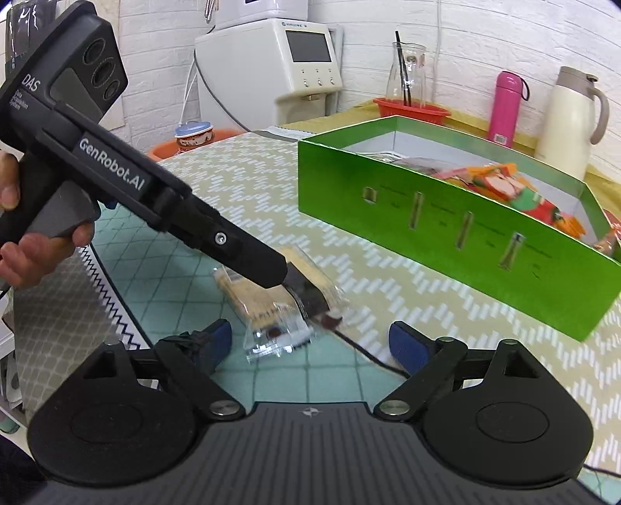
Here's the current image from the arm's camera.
1. Looking at this photo, what's the depth of the spot at (482, 316) (meters)? Tell me briefly.
Maybe 0.169 metres.
2. What's the depth to the spot at (351, 104) (meters)? Answer in a sentence.
It's roughly 0.802 metres from the lens.
3. I need the depth offset of the spot at (353, 312) relative to the spot at (84, 145), please. Use meters. Answer in a sentence.
Depth difference is 0.107 metres.
4. Does the spot at (280, 457) appear deeper in the image than the spot at (248, 189)? Yes or no?
No.
5. What's the camera's distance to the spot at (434, 372) (meters)? Answer in a sentence.
The depth is 0.072 metres.
